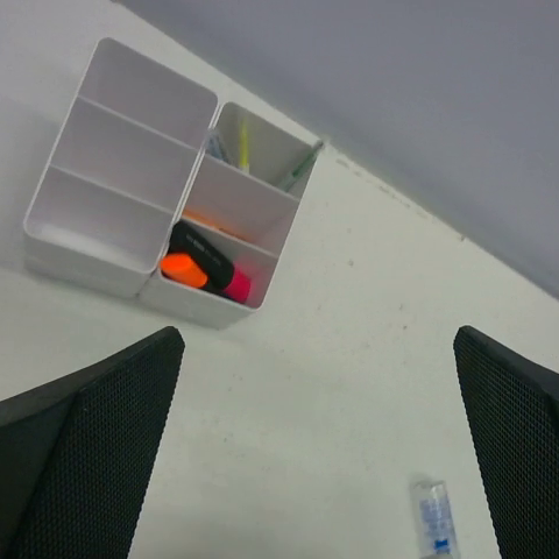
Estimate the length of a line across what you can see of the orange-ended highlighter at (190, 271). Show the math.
True span ≈ 3.8 cm
Opposite edges: (163, 258), (207, 280)
Apparent span = √((207 − 163)² + (280 − 258)²) = 49 px
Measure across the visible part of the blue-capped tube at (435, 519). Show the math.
True span ≈ 4.3 cm
Opposite edges: (414, 523), (452, 517)
Apparent span = √((452 − 414)² + (523 − 517)²) = 38 px
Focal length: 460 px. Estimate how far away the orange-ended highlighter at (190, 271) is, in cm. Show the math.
Depth = focal length × true span ÷ apparent span = 460 × 3.8 ÷ 49 = 35.7 cm
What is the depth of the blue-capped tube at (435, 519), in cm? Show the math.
Depth = focal length × true span ÷ apparent span = 460 × 4.3 ÷ 38 = 52.1 cm
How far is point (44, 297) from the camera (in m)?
0.371
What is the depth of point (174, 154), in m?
0.371
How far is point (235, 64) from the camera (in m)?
0.586
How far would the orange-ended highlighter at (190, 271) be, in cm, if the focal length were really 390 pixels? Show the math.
Depth = focal length × true span ÷ apparent span = 390 × 3.8 ÷ 49 = 30.2 cm
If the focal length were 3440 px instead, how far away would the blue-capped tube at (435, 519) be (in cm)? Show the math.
Depth = focal length × true span ÷ apparent span = 3440 × 4.3 ÷ 38 = 389.3 cm
